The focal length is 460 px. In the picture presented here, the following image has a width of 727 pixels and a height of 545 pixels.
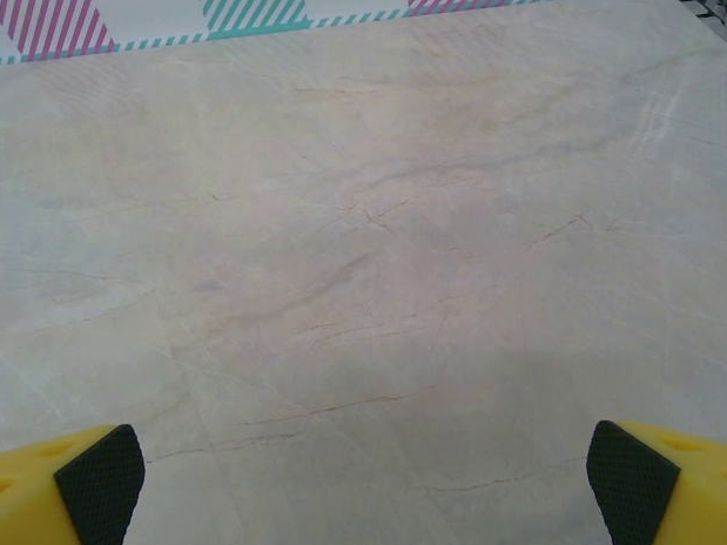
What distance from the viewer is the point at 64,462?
0.072 meters

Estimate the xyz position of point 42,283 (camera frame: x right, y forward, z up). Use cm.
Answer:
(-15.5, 22.0, -0.5)

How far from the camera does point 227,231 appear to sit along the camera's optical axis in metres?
0.229

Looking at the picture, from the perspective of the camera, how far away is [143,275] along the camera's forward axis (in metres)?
0.217

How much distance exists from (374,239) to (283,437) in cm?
9.8

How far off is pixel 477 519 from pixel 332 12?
360 millimetres

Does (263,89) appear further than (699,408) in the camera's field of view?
Yes

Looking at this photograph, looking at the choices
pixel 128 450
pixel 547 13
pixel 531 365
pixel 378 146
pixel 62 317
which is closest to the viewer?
pixel 128 450

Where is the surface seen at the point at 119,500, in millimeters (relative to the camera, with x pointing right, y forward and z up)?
(-46, 85, -43)

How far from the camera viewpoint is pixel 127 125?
0.298m

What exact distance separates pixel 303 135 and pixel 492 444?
0.652 feet

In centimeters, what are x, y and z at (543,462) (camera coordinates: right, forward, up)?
(5.9, 15.2, -6.3)

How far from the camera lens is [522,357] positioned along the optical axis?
17.6 centimetres

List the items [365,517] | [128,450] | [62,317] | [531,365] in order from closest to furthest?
[128,450]
[365,517]
[531,365]
[62,317]

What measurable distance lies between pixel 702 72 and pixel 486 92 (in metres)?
0.128

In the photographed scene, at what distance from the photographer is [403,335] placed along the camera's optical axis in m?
0.186

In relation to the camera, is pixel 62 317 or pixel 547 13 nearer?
pixel 62 317

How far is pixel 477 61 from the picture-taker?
30.6 cm

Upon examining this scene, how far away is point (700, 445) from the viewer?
77mm

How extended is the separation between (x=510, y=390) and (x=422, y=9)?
0.320 meters

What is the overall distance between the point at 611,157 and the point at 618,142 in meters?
0.014

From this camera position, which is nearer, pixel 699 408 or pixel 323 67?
pixel 699 408

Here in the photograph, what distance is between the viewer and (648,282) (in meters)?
0.191
